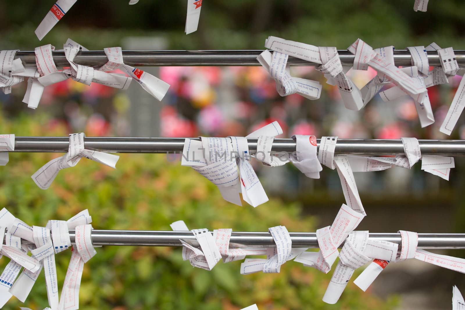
true distance the white paper slip seen at (71, 161) to pixel (272, 47): 28 cm
pixel (333, 160) z-depth: 77 cm
camera depth of the white paper slip seen at (71, 161): 76 cm
